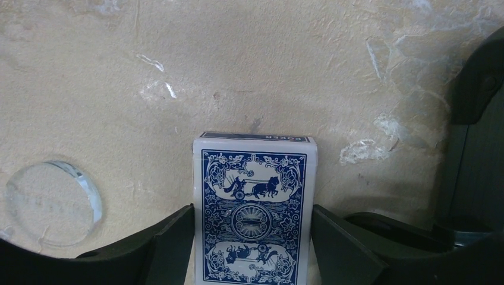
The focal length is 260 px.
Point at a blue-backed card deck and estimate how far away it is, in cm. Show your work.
Pixel: (256, 168)
Endpoints: (195, 208), (311, 208)
Span in pixels = 311 - 195 = 116 px
Real span ≈ 5.9 cm
Distance from the camera = focal length × real span / span in pixels = 260 × 5.9 / 116 = 13.2 cm
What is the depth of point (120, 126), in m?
0.15
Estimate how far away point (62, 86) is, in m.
0.15
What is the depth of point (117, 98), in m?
0.15
